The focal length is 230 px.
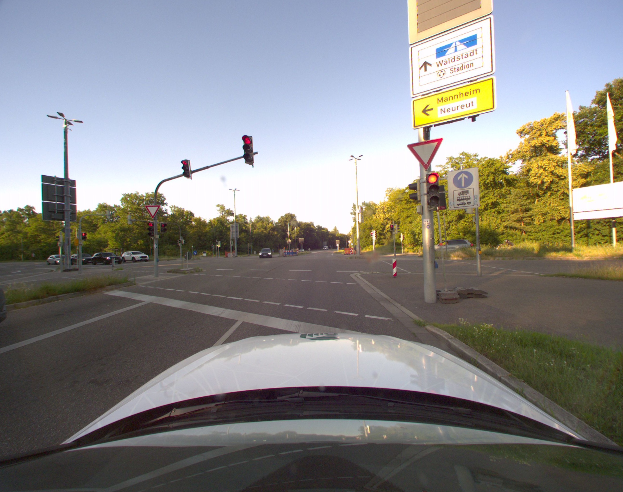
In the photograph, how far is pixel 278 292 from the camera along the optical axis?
761 centimetres

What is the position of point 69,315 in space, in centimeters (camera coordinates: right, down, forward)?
(-582, 165, 551)

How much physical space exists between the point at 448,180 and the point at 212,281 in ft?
32.0

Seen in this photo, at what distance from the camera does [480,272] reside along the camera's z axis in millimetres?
10802

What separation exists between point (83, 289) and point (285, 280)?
7078mm

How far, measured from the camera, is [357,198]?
34046 millimetres

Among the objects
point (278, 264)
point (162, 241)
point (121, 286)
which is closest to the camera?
point (121, 286)

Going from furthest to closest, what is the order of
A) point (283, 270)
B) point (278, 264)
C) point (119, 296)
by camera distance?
point (278, 264) > point (283, 270) > point (119, 296)

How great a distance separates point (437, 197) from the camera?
234 inches

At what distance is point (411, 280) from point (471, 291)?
3.27 meters

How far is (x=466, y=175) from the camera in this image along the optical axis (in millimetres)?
5356

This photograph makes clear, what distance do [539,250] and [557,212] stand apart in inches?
938

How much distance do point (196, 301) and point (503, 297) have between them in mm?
8238

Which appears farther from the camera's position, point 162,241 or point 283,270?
point 162,241

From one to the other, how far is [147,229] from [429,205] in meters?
80.0

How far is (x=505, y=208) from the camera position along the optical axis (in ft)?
131

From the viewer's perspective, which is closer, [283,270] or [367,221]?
[283,270]

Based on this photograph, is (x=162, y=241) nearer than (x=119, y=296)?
No

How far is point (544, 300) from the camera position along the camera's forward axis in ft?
17.8

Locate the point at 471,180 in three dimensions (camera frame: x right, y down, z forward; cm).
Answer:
(354, -144, 531)

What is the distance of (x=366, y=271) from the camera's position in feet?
41.2

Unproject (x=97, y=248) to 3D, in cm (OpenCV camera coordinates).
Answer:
(-6736, 110, 7209)

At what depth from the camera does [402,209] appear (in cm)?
5452
